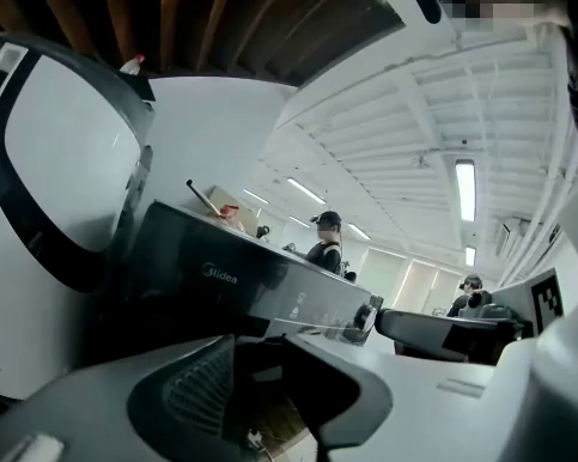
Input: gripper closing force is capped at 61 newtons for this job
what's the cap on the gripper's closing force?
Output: 61 newtons
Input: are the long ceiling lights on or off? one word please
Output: on
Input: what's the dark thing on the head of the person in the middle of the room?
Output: a black cap
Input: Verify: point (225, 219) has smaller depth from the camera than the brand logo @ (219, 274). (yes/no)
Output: No.
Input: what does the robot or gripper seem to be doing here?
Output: it seems to be working right up close to a kitchen appliance.
